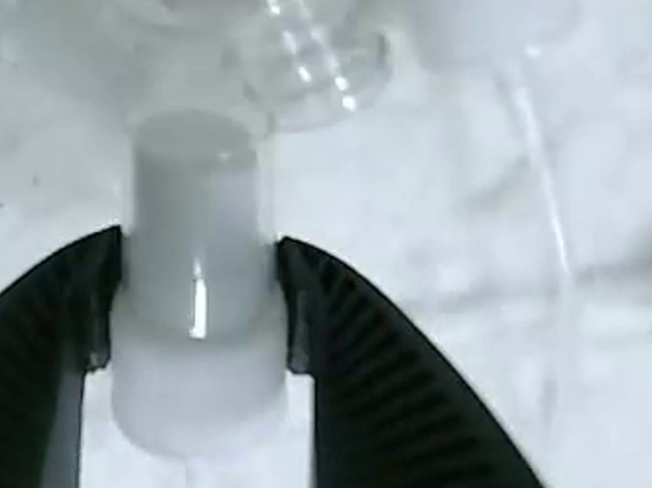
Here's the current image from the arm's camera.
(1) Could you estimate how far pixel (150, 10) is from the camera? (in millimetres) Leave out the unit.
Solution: 151
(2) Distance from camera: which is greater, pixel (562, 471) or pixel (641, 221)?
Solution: pixel (562, 471)
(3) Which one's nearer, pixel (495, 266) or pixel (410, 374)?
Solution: pixel (410, 374)
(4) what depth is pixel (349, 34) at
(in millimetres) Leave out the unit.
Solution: 157
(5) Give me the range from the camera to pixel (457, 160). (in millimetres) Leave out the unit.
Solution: 179
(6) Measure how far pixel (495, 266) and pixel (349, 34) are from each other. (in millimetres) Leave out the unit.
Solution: 63
